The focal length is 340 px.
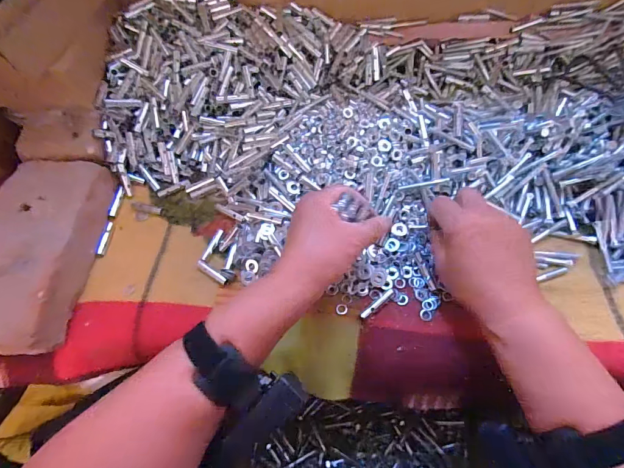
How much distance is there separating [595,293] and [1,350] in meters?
0.618

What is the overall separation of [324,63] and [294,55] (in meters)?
0.048

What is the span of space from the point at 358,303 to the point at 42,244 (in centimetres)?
35.7

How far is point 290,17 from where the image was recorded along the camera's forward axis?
502 millimetres

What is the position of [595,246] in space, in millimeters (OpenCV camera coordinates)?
(315, 14, 379)

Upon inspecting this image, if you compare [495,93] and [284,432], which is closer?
[495,93]

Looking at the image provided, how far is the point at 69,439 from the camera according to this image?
246 millimetres

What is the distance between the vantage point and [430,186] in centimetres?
39.5

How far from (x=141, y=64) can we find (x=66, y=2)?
0.096 metres

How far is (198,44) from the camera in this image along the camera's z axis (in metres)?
0.476

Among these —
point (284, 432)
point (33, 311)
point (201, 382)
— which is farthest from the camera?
point (284, 432)

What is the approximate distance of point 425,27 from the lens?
52.2cm

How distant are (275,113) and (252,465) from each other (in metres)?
0.540

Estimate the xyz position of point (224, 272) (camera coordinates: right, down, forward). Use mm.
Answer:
(-104, 46, 405)

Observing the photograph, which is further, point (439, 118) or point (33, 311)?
point (439, 118)

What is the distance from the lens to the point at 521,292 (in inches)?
10.86

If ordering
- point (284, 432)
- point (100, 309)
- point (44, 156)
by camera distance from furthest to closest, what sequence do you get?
point (284, 432) > point (44, 156) > point (100, 309)

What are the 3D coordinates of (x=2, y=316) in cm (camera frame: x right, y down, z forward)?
(-32.5, 8.7, 35.8)

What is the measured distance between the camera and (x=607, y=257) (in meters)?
0.372

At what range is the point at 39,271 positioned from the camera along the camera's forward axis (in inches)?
14.49

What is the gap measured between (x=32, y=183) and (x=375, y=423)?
0.581m

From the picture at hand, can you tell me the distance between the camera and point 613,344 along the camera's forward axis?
0.336 meters
